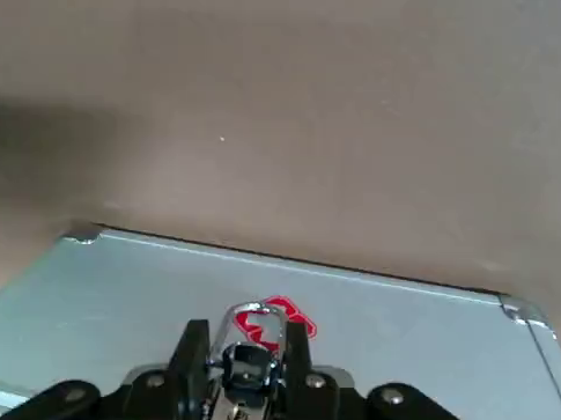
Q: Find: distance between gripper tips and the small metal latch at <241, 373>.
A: Around 0.6in
